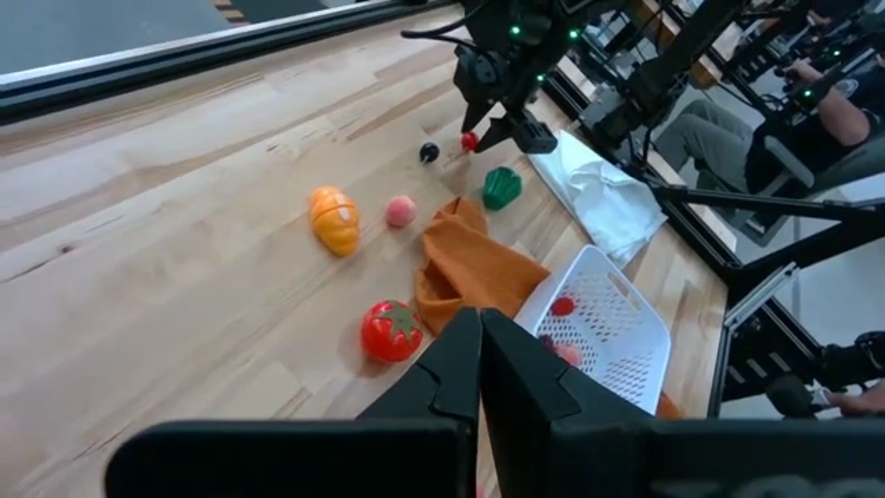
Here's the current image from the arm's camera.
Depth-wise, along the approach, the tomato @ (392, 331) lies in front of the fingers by 0.23 m.
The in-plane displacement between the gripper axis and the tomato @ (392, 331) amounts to 0.06 m to the left and 0.13 m down.
